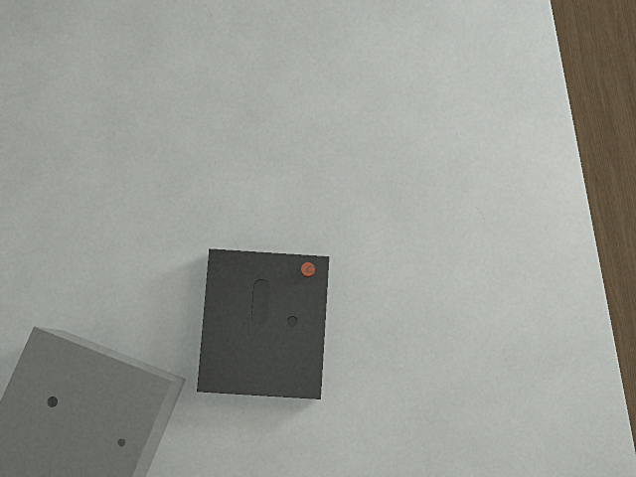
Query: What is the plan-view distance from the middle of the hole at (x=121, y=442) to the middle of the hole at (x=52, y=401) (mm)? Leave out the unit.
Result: 43
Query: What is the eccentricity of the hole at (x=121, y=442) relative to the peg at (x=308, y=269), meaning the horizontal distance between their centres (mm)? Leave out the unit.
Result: 137
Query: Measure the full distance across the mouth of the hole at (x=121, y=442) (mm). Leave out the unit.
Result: 4
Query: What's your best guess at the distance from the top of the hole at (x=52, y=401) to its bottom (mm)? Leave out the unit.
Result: 8
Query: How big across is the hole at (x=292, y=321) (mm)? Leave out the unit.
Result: 6
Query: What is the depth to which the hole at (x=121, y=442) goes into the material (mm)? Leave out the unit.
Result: 3
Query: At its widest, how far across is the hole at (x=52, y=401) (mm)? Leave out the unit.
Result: 6
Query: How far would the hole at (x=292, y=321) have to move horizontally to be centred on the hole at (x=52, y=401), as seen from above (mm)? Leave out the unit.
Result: 134
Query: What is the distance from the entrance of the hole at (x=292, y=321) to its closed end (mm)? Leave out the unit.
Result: 7
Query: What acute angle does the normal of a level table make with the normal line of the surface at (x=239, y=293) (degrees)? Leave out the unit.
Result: 0
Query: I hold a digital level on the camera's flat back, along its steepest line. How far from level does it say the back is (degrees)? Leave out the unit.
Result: 9
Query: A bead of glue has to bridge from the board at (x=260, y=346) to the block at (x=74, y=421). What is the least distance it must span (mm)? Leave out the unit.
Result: 9
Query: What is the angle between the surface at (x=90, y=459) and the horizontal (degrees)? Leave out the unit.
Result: 0
